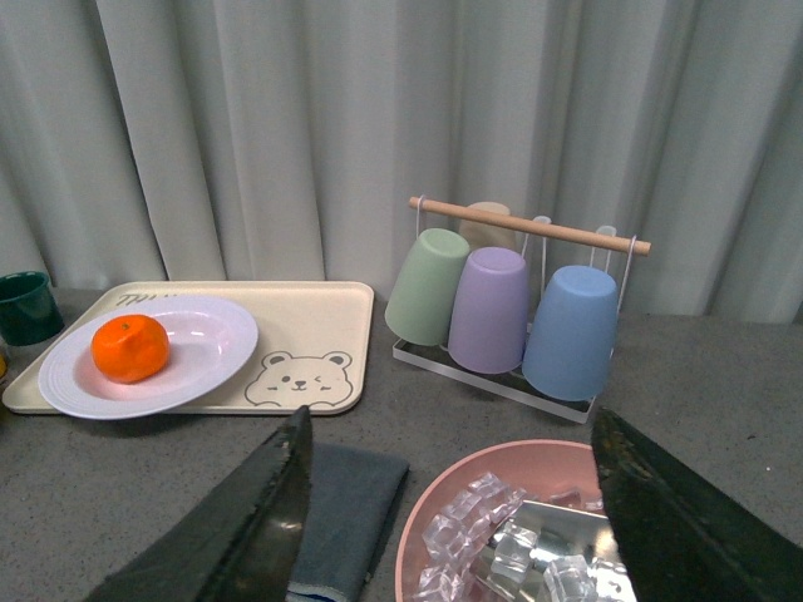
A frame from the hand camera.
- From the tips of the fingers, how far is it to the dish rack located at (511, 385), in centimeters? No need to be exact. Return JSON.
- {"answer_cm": 45}
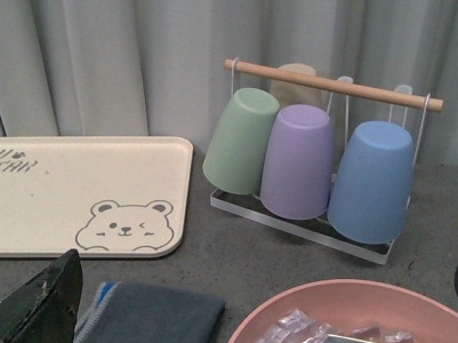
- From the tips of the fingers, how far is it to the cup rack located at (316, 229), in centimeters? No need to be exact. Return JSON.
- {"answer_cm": 44}
